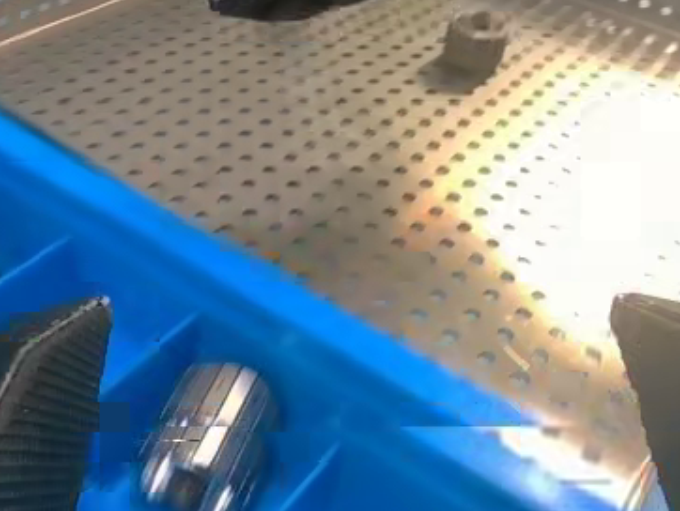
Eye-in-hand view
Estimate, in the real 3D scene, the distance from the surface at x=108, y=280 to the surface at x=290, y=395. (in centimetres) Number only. 7.5
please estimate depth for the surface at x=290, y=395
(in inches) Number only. 8.4
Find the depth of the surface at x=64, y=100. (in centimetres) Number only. 38.8
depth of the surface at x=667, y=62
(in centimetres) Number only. 46.5
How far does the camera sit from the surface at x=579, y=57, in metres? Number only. 0.464
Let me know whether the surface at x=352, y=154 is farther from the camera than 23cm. yes
